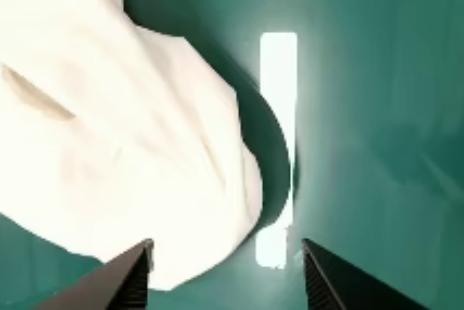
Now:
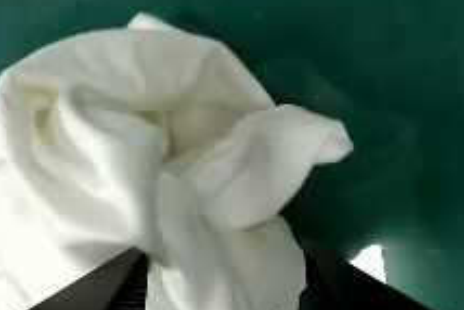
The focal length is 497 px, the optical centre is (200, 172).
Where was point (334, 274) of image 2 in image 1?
on the gripper
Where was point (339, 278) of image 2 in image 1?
on the gripper
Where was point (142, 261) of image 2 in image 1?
on the gripper
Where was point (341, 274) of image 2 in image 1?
on the gripper
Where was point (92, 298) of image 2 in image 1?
on the gripper
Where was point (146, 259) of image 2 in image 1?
on the gripper
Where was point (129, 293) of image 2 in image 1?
on the gripper
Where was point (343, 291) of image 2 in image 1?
on the gripper
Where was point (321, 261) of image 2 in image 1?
on the gripper
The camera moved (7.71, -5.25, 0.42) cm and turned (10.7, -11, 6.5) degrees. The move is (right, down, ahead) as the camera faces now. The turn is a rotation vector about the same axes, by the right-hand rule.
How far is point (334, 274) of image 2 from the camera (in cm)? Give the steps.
Same point in image 1: it moves with the camera, so can't triangulate
Depth by eye ≈ 13.3 cm
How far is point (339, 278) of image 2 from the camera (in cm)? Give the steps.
Same point in image 1: it moves with the camera, so can't triangulate
Depth by eye ≈ 13.0 cm
